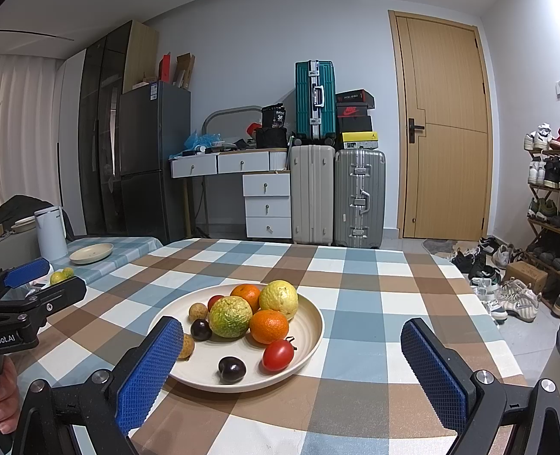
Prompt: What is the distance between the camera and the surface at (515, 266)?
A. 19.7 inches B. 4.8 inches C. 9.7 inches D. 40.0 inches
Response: D.

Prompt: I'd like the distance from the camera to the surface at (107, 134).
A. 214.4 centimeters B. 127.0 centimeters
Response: A.

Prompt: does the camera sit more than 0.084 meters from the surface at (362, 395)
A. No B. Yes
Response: B.

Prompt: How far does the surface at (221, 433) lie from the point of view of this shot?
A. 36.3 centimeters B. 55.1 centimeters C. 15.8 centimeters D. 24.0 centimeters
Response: C.

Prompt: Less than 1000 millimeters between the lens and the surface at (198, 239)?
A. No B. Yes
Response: B.

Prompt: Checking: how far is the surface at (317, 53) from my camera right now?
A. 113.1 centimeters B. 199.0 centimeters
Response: B.

